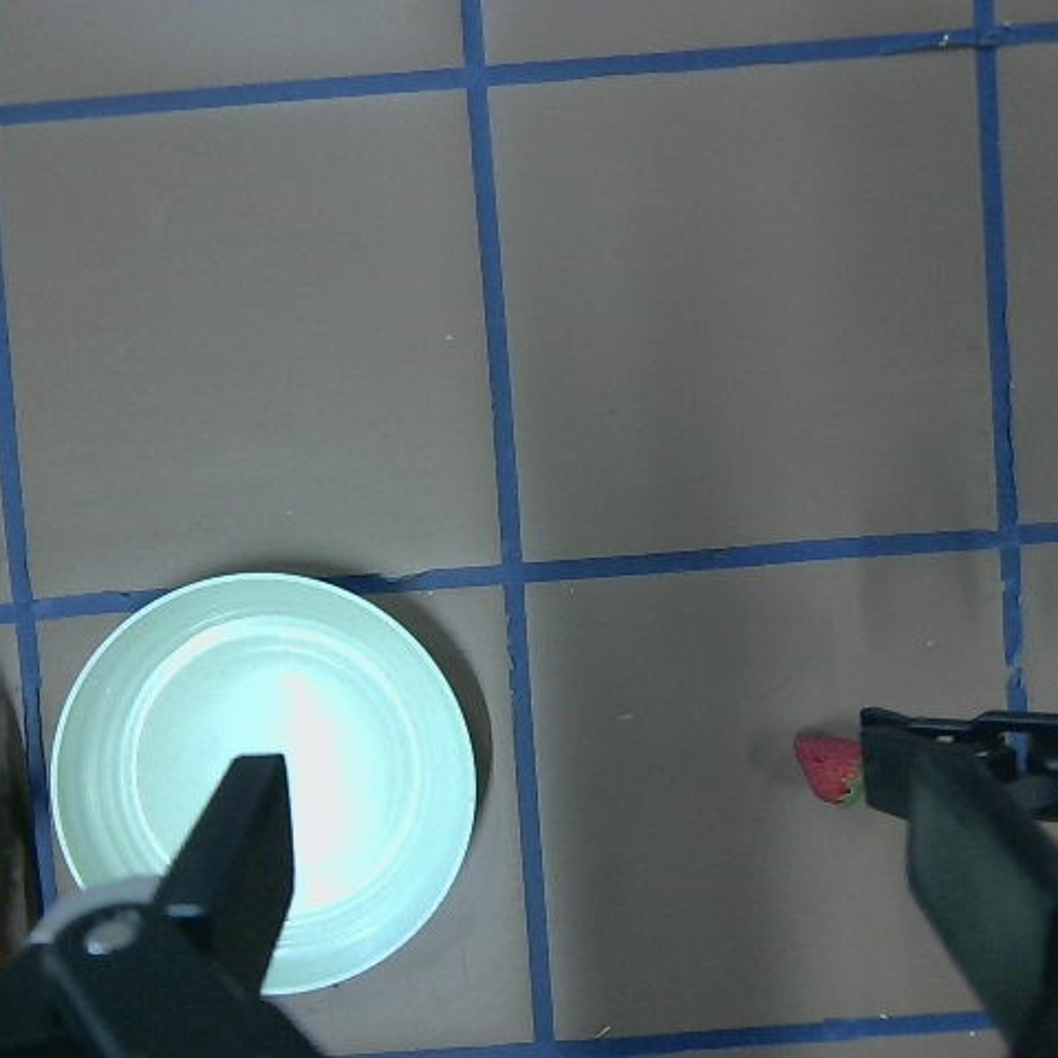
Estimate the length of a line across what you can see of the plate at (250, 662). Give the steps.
Actual size ~ 19.6 cm
Edge pixels: (87, 665), (452, 876)
Apparent size = sqrt((452 - 87)**2 + (876 - 665)**2) = 422 px
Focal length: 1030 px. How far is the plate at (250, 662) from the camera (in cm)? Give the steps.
Distance from the camera = focal length * actual size / apparent size = 1030 * 19.6 / 422 = 47.8 cm
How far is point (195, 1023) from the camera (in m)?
0.08
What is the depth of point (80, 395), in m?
0.50
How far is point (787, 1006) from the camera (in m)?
0.51
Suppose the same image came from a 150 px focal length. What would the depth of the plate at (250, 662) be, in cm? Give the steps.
Distance from the camera = focal length * actual size / apparent size = 150 * 19.6 / 422 = 7.0 cm
